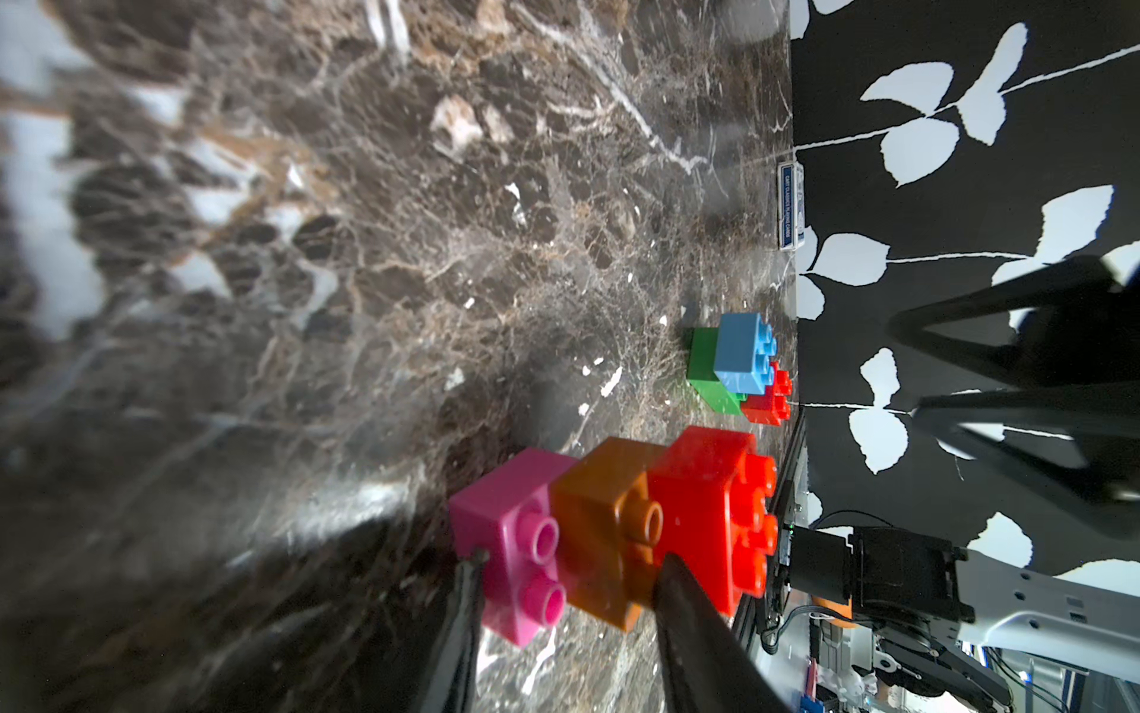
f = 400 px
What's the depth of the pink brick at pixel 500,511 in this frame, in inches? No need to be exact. approx. 4 in
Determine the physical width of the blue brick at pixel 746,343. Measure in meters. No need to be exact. approx. 0.03 m
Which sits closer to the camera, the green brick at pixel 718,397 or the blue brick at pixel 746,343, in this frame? the blue brick
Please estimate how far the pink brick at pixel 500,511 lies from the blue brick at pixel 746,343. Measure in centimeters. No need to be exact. approx. 16 cm
